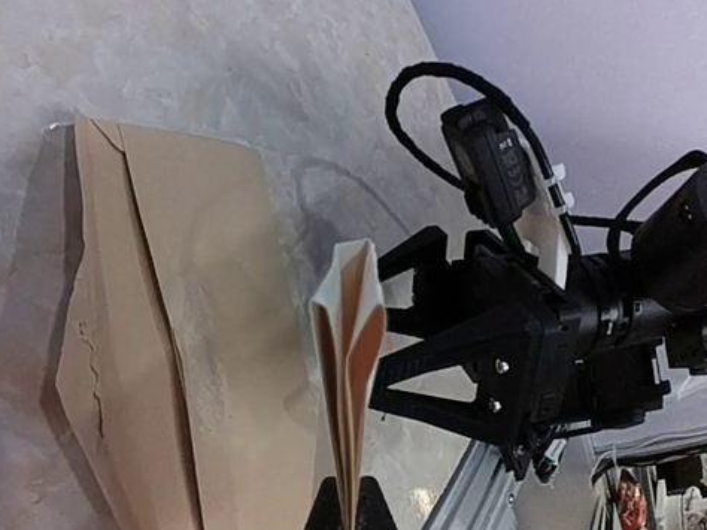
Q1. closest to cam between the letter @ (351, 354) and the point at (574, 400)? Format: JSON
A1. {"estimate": "letter @ (351, 354)"}

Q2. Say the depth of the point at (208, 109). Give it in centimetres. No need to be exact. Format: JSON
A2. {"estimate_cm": 27}

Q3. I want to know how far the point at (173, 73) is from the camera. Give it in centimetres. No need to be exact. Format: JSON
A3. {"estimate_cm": 26}

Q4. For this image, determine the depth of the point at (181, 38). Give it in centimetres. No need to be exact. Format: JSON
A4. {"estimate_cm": 26}

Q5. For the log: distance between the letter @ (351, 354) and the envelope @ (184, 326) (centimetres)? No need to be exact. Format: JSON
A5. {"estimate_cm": 14}

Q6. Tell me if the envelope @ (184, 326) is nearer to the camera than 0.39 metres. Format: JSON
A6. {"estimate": true}

